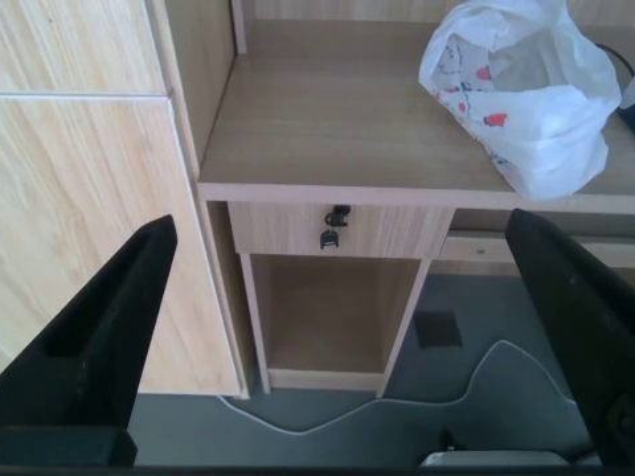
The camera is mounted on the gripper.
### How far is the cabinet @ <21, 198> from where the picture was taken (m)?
approximately 0.515 m

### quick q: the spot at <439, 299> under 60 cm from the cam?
no

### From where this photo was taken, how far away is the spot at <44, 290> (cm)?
approximately 64.8 cm

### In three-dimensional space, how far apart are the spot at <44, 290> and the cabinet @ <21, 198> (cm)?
approximately 19.5 cm

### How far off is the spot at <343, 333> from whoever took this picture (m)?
approximately 1.007 m

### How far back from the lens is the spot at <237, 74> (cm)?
approximately 66.6 cm

